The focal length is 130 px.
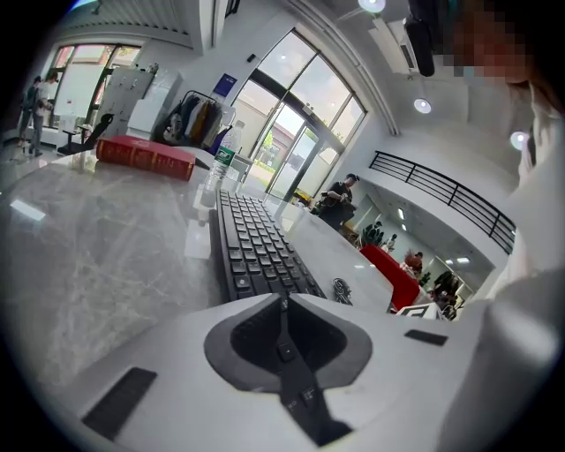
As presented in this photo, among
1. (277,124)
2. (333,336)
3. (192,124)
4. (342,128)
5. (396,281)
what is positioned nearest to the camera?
(333,336)

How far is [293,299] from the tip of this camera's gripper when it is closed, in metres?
0.021

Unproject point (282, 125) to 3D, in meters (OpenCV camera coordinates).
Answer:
(-0.007, -2.695, 2.953)

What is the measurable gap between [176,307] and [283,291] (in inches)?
4.51

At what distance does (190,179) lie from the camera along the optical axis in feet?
1.061

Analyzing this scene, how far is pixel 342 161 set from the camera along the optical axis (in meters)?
3.980

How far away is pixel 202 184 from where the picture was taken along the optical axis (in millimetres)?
341

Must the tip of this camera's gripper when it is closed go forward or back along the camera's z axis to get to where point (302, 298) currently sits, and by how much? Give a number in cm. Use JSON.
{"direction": "back", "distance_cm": 2.2}

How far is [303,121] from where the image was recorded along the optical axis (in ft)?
10.013

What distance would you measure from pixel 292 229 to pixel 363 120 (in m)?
5.686

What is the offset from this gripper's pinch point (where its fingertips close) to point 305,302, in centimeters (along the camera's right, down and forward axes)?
(0.7, -0.3, -2.5)

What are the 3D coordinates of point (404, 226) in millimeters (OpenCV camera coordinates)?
(5827, -165, 5130)

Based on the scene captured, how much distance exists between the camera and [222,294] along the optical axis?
131 millimetres

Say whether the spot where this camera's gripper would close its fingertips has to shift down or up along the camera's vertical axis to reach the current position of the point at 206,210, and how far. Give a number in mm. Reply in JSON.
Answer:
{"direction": "up", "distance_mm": 92}

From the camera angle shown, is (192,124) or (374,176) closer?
(192,124)

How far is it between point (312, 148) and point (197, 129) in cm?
309.2

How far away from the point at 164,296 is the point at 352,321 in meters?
0.153

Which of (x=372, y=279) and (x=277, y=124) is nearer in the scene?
(x=372, y=279)

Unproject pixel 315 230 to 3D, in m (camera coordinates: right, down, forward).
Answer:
(0.139, 0.005, 0.565)

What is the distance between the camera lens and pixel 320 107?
2944mm

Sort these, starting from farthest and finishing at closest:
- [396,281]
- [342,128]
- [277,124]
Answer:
[342,128]
[277,124]
[396,281]

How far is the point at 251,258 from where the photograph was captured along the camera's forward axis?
0.162m

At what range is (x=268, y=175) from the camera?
355.2 cm

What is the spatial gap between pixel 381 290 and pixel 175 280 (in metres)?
0.549

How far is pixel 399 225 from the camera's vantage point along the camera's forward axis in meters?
5.335

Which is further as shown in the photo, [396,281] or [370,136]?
[370,136]

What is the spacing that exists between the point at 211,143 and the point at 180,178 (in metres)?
2.411
